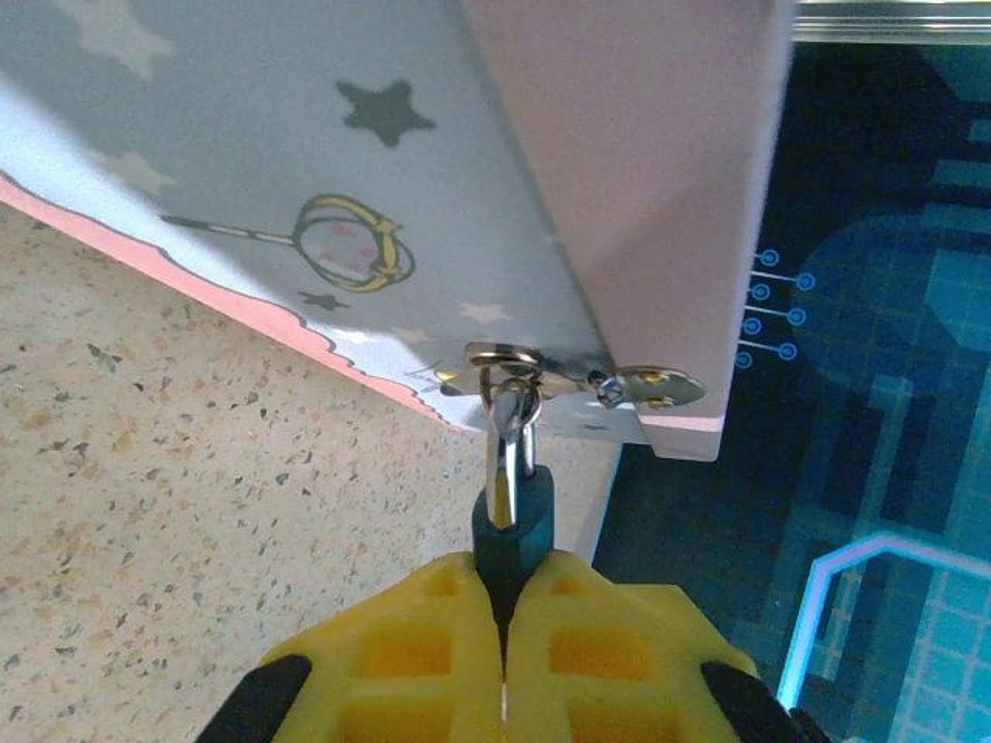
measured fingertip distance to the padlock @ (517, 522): 1.6 cm
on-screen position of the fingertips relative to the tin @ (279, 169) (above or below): below
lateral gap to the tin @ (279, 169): left: 2.2 cm
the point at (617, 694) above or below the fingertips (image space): below
